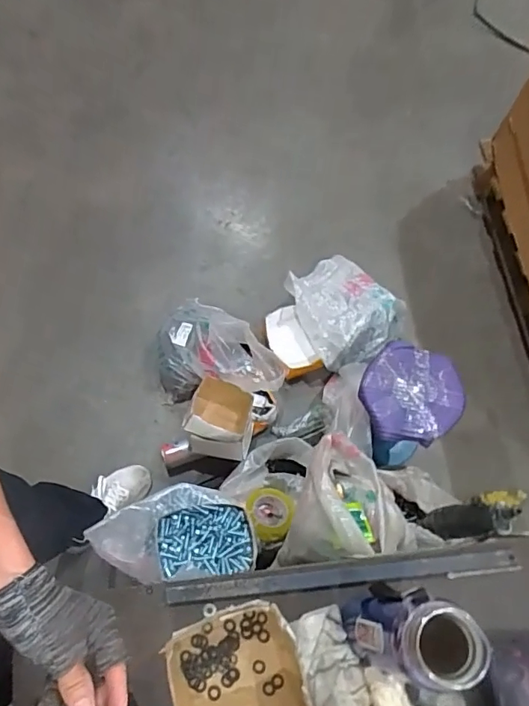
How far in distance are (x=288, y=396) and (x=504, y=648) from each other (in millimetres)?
882

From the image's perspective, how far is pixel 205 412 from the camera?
128.4 cm

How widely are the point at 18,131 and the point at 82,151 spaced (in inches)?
9.34

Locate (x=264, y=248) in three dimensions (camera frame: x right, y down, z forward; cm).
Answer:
(-1.0, -30.5, 159.6)

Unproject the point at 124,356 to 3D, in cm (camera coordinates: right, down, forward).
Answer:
(-43.1, 1.5, 153.5)

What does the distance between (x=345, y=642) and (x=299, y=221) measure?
124.8 cm

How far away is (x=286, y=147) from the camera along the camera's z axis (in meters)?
1.592

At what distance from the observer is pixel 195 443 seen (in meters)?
1.218

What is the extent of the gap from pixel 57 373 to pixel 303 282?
30.87 inches

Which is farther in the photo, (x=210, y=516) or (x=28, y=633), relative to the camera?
(x=210, y=516)

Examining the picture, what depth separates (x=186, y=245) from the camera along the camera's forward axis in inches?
64.47

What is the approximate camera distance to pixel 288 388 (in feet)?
4.739

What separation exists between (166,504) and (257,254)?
2.792 feet

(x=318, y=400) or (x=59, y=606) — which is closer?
(x=59, y=606)

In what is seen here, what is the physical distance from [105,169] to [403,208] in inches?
39.85

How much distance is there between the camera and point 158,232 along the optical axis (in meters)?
1.685

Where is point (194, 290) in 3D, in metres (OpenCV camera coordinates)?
(-0.224, -0.185, 1.611)

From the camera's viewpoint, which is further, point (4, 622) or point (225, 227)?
point (225, 227)

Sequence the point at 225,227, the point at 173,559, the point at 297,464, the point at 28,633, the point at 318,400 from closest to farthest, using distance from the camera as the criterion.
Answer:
the point at 28,633 < the point at 173,559 < the point at 297,464 < the point at 318,400 < the point at 225,227

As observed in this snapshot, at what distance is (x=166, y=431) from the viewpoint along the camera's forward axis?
131.2 cm

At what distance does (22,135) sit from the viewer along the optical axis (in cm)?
182.0

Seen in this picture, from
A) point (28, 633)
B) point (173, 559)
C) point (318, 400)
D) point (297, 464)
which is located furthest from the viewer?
point (318, 400)

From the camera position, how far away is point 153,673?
555 millimetres
